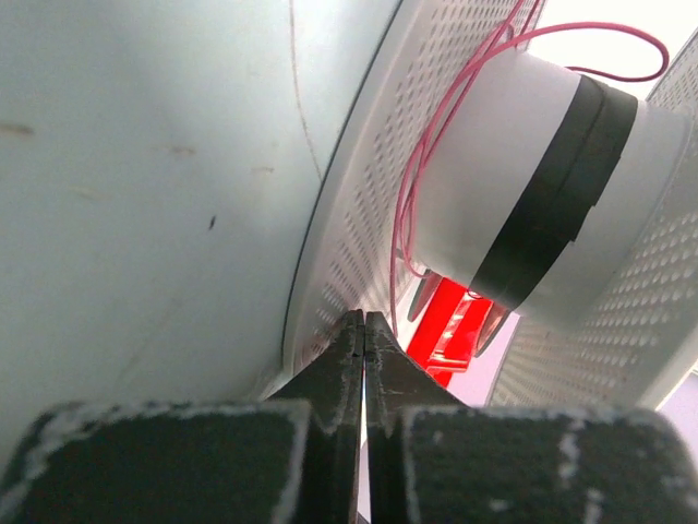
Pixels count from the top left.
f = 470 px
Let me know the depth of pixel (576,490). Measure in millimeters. 30 millimeters
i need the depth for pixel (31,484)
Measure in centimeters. 3.2 centimeters
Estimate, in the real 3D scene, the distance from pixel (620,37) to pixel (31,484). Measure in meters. 0.563 meters
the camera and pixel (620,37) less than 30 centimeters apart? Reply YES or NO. NO
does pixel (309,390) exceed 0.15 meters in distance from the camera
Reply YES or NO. NO
